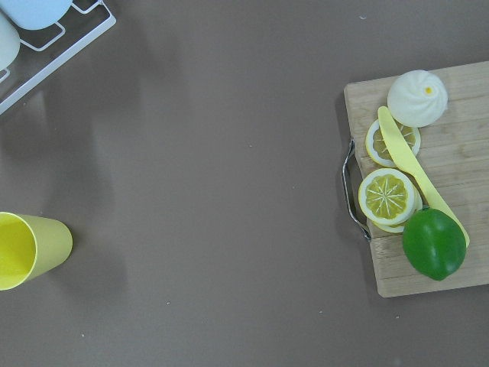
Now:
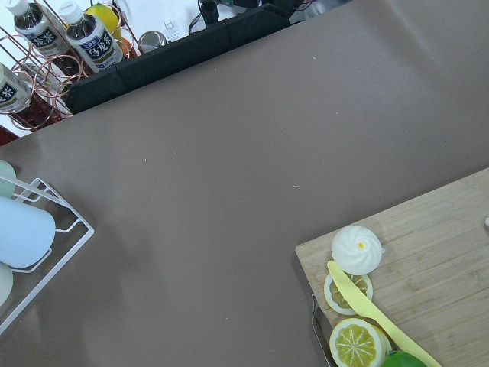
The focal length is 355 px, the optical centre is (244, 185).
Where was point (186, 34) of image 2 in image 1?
out of view
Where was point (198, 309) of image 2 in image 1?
[221, 130]
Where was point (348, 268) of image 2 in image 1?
[402, 116]
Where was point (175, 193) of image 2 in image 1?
out of view
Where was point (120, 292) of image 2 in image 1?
[138, 95]
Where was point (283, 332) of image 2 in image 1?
[309, 171]
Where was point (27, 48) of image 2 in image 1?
out of view
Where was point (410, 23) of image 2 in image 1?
out of view
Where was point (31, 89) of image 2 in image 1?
out of view
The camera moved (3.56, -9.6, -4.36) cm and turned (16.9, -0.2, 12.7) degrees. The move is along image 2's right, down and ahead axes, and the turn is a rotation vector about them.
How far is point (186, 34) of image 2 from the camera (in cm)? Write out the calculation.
In image 1: out of view, so can't triangulate
Estimated depth: about 78.6 cm
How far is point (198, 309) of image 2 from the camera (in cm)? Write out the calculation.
In image 1: (221, 130)
Lens distortion: small
Corrected for the turn = (221, 130) rotated by (-16.9, 0.2, -12.7) degrees = (222, 241)
Parallax in y = 241 - 309 = -68 px
Pixels from centre = 241 - 185 = 56 px
Depth = (focal length * move down - pixels from centre * move ahead) / parallax = (355 * (-9.6) - 56 * (-4.36)) / (-68) = (-3408 - (-244.16)) / (-68) = -3163.84 / (-68) = 46.5 cm
